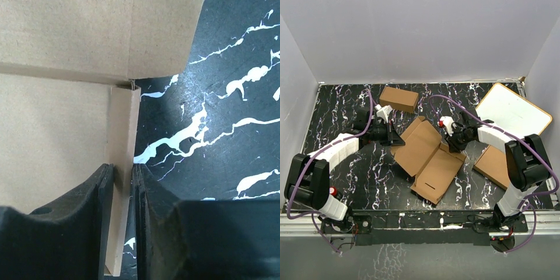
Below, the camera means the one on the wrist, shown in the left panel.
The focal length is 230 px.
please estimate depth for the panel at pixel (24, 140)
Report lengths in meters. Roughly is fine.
0.16 m
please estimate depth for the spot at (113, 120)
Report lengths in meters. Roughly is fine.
0.15 m
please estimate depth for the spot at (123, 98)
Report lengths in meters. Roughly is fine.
0.14 m
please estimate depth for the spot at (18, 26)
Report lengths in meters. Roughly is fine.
0.13 m
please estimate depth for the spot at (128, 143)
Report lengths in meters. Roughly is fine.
0.15 m
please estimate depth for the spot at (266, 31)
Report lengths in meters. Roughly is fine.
0.14 m
